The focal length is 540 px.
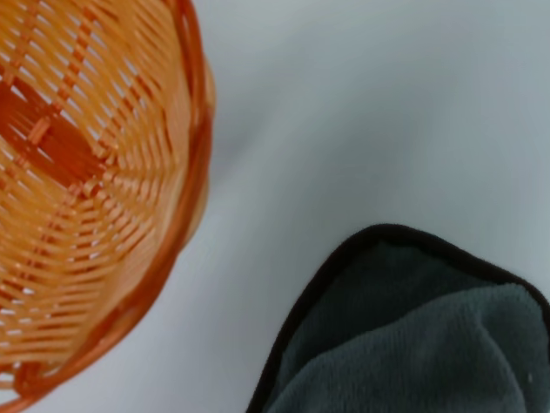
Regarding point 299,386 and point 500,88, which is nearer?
point 299,386

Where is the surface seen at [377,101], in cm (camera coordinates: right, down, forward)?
(5.2, -5.3, 27.6)

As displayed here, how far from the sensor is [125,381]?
0.27 metres

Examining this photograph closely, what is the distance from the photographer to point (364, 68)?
27.7 centimetres

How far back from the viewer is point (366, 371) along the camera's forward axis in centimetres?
21.2

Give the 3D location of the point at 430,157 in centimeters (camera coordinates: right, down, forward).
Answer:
(7.7, -2.5, 27.2)

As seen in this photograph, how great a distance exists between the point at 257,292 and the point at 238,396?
51 mm

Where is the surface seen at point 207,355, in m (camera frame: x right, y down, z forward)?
(-0.033, 0.073, 0.266)

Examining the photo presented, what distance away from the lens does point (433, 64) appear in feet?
0.91

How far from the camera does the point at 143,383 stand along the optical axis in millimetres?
266

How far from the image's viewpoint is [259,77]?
279 millimetres

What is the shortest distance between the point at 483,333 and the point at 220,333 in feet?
0.40

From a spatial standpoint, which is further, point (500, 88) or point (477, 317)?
point (500, 88)

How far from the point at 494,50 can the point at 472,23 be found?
1.8 centimetres

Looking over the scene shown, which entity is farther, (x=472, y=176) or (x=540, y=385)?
(x=472, y=176)

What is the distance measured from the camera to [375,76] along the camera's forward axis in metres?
0.28

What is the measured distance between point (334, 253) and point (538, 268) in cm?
9.7

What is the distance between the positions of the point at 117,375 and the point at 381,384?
0.13 metres

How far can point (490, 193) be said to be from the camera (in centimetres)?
27.0

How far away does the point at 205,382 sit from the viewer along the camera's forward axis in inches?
10.44

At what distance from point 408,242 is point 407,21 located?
0.372 ft
